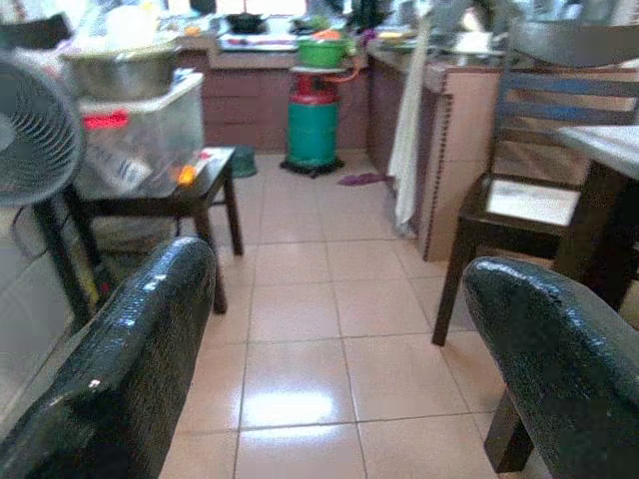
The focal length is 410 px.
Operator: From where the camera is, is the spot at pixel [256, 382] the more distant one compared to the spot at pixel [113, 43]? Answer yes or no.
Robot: yes
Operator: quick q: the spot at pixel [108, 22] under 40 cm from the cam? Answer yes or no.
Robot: no
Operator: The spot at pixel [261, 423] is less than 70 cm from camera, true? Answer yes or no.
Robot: no
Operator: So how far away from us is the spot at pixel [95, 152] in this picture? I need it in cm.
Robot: I'd say 94.0 cm.
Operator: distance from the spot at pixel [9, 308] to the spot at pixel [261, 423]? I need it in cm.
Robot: Estimated: 64.0 cm.
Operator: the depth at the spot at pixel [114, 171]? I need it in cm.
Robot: I'd estimate 96.5 cm.
